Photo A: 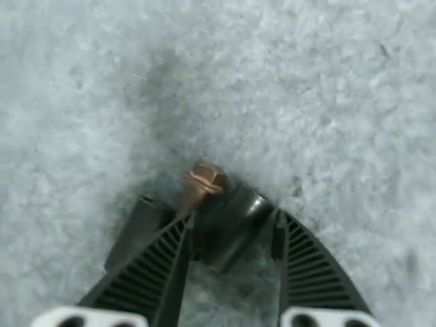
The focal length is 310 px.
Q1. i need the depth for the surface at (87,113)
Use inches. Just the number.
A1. 6.7

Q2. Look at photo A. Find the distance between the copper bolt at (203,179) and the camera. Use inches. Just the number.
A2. 4.8

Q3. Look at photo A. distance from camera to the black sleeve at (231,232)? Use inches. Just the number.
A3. 4.5

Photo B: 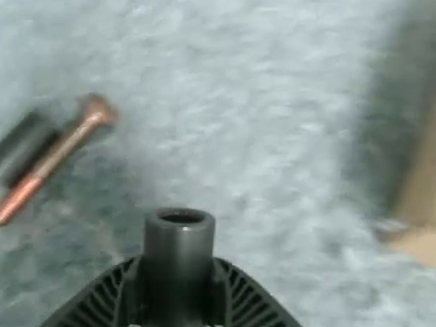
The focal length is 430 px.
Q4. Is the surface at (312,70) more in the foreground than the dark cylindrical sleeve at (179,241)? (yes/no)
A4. no

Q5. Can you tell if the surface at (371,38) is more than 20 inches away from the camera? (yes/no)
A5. no

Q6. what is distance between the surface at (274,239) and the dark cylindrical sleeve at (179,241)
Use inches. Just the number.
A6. 3.2

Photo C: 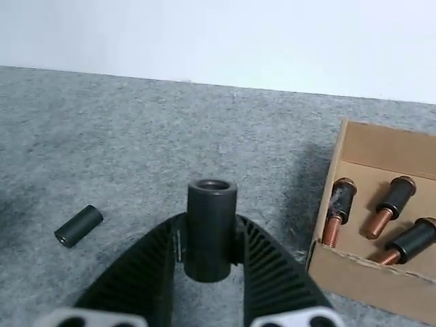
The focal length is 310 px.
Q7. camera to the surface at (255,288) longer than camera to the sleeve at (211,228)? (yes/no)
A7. no

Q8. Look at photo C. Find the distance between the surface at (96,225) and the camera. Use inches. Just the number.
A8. 10.0

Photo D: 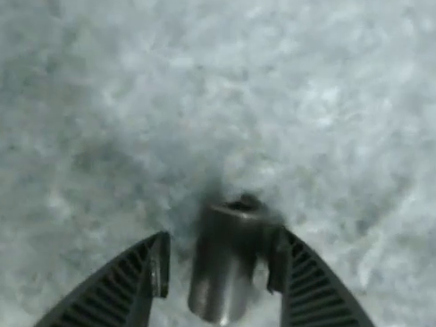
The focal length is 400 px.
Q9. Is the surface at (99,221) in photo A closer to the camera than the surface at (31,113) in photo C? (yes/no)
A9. yes

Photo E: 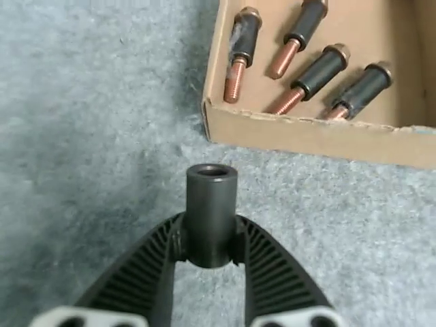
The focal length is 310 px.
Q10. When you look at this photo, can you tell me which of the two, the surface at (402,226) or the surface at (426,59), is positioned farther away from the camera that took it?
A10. surface at (426,59)

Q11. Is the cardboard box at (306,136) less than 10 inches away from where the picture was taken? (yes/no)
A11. yes

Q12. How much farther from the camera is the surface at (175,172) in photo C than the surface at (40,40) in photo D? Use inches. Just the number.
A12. 7.1

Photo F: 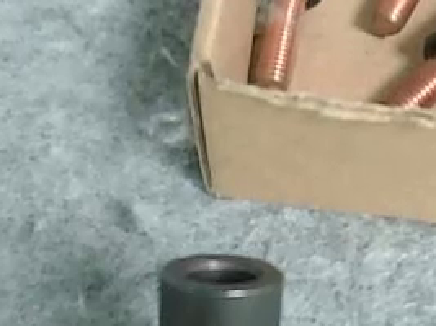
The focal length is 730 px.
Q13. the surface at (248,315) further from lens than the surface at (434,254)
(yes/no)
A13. no

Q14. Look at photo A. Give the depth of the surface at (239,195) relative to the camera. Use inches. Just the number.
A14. 4.6

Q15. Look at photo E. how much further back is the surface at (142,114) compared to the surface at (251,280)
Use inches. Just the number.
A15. 4.7

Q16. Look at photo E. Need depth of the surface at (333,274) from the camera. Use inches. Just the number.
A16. 6.8

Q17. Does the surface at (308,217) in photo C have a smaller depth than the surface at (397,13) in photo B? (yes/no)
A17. no

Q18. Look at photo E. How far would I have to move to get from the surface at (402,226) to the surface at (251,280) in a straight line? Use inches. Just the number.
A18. 5.2

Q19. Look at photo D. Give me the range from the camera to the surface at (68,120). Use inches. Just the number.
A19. 5.3

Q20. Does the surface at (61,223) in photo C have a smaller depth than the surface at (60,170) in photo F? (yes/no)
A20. no

